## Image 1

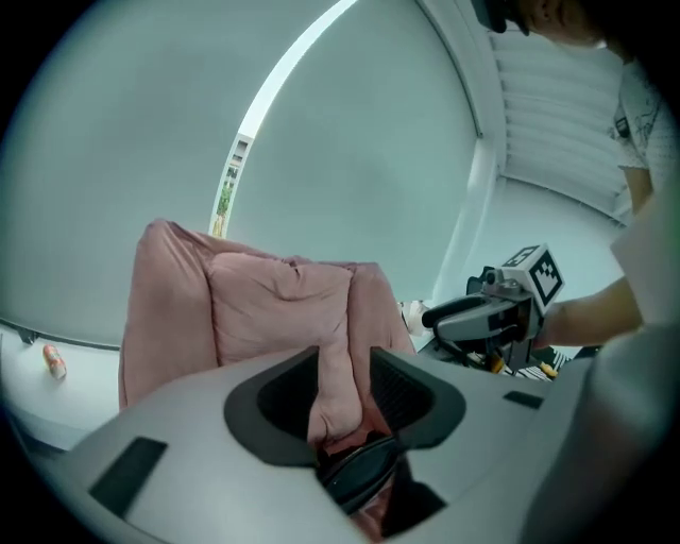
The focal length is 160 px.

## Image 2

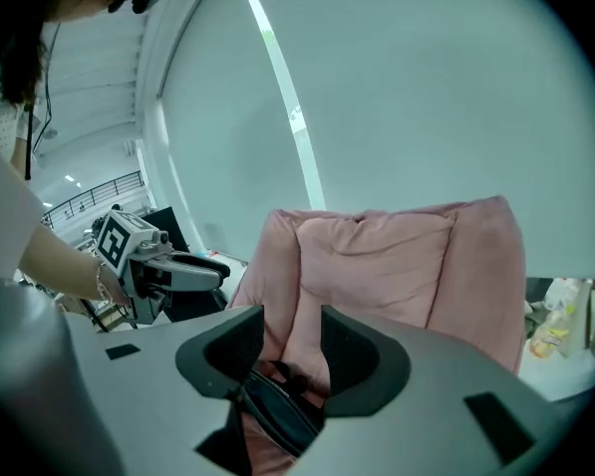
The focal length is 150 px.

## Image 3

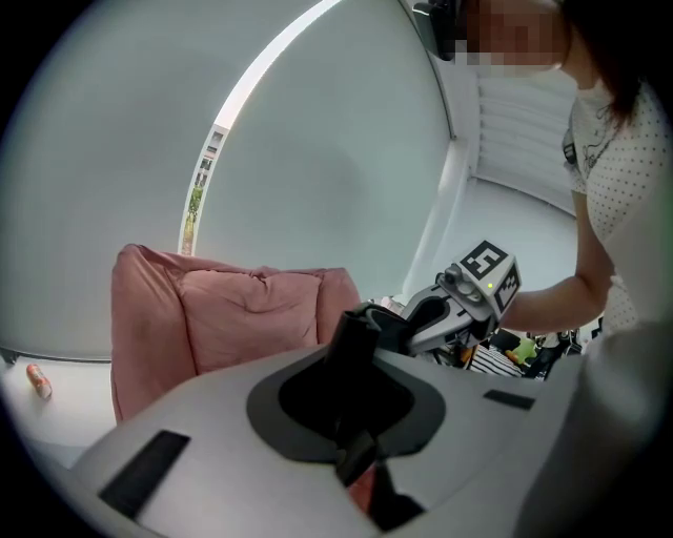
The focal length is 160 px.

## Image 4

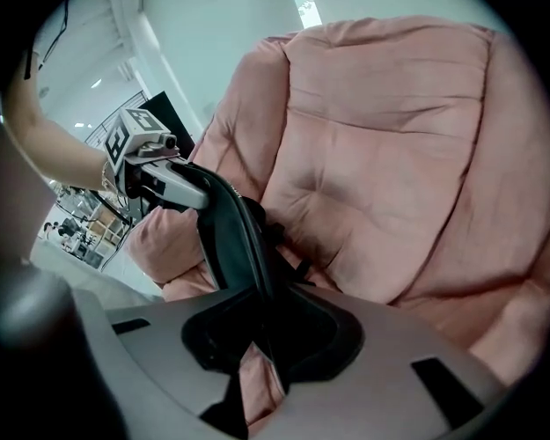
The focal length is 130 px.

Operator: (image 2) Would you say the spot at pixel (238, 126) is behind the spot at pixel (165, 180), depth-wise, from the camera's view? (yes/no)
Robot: No
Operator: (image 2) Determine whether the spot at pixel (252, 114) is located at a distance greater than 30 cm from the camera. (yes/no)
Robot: Yes
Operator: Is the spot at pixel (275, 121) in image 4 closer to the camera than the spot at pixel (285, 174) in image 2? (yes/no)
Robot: Yes
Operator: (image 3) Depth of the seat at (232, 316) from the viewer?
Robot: 29 cm
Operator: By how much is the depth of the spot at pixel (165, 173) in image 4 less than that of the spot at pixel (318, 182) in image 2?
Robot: 36 cm
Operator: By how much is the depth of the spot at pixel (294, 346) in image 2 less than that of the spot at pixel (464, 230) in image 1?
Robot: 97 cm
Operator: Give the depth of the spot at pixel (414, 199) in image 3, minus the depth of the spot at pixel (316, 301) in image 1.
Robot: 73 cm
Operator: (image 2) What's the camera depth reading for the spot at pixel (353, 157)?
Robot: 39 cm
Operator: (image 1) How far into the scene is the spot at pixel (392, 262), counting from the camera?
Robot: 86 cm
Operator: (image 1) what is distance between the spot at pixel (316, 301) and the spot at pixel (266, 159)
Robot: 38 cm
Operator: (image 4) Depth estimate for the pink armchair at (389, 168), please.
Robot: 15 cm
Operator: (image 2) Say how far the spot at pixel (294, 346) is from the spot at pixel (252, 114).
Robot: 86 cm
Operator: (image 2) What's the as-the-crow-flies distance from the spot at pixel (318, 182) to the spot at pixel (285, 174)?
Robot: 14 cm
